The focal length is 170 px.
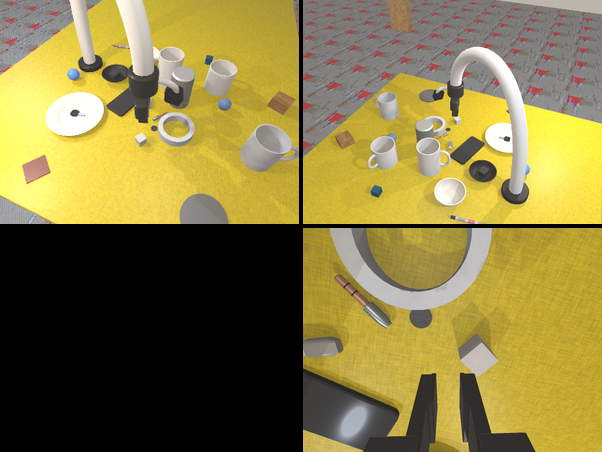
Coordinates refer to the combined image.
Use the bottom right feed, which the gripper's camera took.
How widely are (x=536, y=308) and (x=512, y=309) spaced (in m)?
0.02

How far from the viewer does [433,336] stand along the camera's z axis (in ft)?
0.52

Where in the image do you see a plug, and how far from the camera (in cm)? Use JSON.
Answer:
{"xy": [364, 302], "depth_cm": 13.8}

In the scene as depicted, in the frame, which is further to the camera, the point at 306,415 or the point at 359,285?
the point at 306,415

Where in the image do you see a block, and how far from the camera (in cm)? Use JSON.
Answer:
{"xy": [477, 355], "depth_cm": 14.3}

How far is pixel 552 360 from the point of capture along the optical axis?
176mm

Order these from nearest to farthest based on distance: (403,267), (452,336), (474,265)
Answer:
(474,265) < (403,267) < (452,336)

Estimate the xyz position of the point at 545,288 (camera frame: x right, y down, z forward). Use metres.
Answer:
(0.082, -0.045, 0.150)

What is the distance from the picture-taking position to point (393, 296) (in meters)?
0.12

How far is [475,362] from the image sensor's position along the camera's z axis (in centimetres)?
14.5

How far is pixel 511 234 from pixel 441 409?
18.0 centimetres

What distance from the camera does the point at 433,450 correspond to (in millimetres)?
212

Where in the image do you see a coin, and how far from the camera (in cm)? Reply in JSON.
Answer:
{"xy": [420, 318], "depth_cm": 15.1}

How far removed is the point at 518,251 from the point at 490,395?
14.1 cm

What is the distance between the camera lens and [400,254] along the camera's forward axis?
13.4 cm

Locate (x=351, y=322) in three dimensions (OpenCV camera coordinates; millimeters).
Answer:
(-90, -15, 151)

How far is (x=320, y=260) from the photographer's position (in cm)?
13.3

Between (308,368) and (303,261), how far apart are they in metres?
0.10

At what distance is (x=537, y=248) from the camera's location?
0.453ft

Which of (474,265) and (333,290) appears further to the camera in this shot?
(333,290)

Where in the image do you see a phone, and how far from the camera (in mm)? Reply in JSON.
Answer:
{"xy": [343, 412], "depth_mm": 175}
